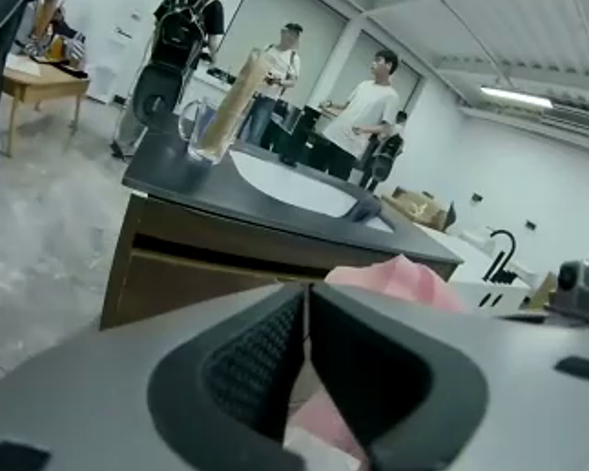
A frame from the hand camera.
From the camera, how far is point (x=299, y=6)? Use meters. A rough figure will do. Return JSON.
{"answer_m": 3.0}
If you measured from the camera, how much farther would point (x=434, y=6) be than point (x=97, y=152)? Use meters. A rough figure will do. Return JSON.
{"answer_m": 0.6}
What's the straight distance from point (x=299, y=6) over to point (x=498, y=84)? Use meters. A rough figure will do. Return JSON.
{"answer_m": 3.3}
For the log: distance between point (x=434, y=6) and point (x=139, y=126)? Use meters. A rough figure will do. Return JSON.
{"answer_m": 3.6}
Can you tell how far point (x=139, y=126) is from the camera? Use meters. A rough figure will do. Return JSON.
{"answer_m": 1.8}
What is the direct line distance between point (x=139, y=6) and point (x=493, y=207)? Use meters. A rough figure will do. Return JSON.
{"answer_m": 6.2}
